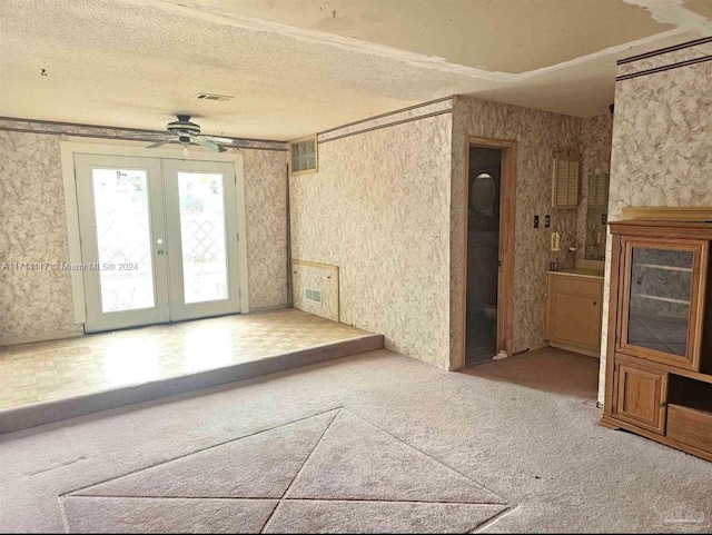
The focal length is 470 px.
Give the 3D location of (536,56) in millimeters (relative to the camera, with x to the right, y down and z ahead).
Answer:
(1146, -1340, 2951)

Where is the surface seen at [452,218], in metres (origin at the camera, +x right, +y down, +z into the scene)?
(0.84, -0.43, 4.06)

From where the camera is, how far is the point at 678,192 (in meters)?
2.93

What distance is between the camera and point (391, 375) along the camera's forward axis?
4.07m

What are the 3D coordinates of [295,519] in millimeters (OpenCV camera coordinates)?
(-271, 1129, 2082)

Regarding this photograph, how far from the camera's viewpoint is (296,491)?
2357 mm

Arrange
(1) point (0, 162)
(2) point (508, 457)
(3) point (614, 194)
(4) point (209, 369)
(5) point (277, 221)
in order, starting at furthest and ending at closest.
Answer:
(5) point (277, 221)
(1) point (0, 162)
(4) point (209, 369)
(3) point (614, 194)
(2) point (508, 457)

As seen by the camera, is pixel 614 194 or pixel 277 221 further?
pixel 277 221

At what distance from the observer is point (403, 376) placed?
13.3 ft

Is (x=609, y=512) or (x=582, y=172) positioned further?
(x=582, y=172)

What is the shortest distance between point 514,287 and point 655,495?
96.8 inches

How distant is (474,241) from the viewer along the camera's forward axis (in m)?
5.57

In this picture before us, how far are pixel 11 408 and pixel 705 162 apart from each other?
15.4 feet

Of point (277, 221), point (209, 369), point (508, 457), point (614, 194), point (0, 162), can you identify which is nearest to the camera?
point (508, 457)

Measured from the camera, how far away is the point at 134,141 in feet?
17.5

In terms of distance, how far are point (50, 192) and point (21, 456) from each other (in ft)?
10.3

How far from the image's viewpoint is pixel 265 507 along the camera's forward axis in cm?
226

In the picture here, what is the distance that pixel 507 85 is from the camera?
3615mm

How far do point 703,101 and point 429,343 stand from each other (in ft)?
8.88

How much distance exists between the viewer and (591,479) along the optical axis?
244 centimetres

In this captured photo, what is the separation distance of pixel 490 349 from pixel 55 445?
12.6 ft

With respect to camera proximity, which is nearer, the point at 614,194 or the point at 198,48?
the point at 198,48

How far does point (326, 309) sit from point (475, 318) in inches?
72.1
